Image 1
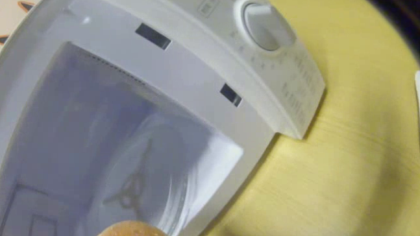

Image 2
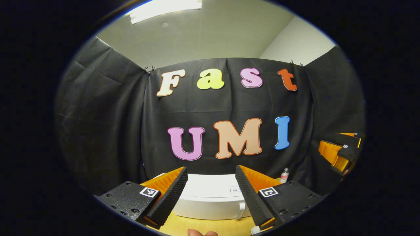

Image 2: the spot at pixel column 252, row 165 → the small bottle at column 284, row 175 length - 273 mm.
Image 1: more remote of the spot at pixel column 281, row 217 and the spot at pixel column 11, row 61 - The spot at pixel column 281, row 217.
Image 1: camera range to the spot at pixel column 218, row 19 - 111 mm.
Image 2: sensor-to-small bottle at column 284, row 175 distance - 493 mm.
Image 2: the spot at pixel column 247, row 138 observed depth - 674 mm.
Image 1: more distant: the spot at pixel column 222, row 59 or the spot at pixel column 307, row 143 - The spot at pixel column 307, row 143.
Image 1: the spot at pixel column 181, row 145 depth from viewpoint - 260 mm.
